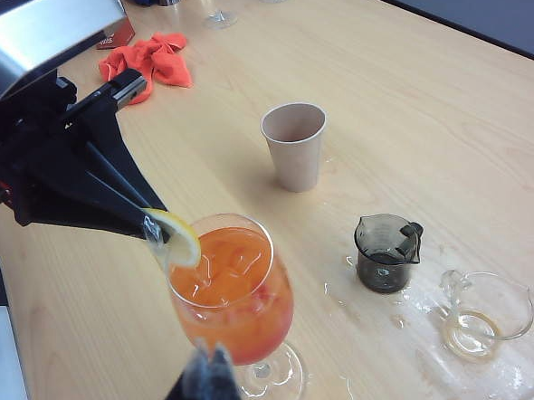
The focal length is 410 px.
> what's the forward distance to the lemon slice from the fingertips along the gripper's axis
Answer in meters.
0.122
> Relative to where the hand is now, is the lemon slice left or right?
left
